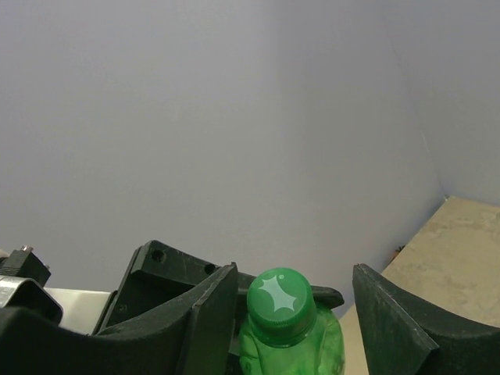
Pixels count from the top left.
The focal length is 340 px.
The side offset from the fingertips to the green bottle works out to 0.2 centimetres to the left.
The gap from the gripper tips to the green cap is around 1.3 centimetres.
